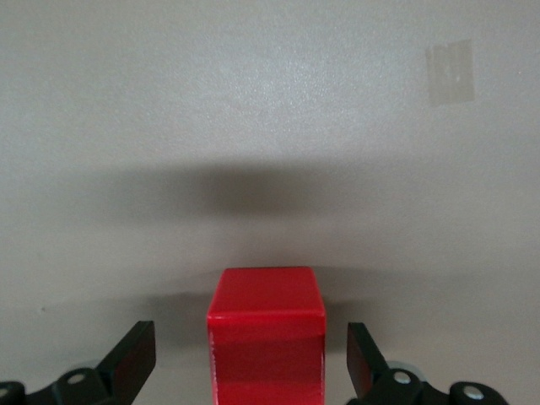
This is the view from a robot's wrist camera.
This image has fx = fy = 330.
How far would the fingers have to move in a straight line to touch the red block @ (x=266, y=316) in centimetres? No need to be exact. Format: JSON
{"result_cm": 4}

